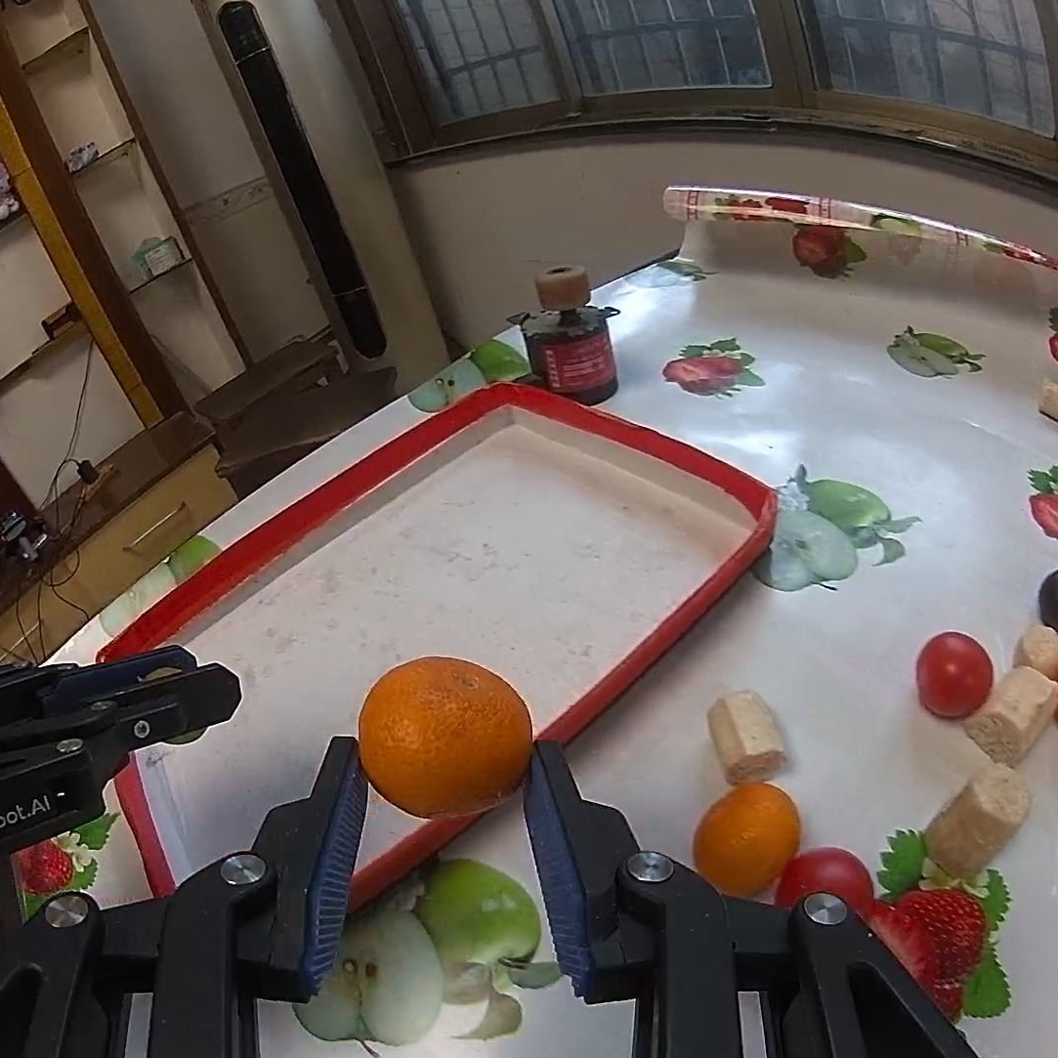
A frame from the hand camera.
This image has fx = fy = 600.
Prompt: Which way would a fan aimed from the cherry tomato near (x=824, y=868) at the orange near (x=444, y=732) push the air, right or left as seen by the camera?
Response: left

Prompt: Listing them left to right as the camera sees them, which should I name first, the orange near (x=444, y=732) or the cherry tomato near (x=824, y=868)?
Response: the orange

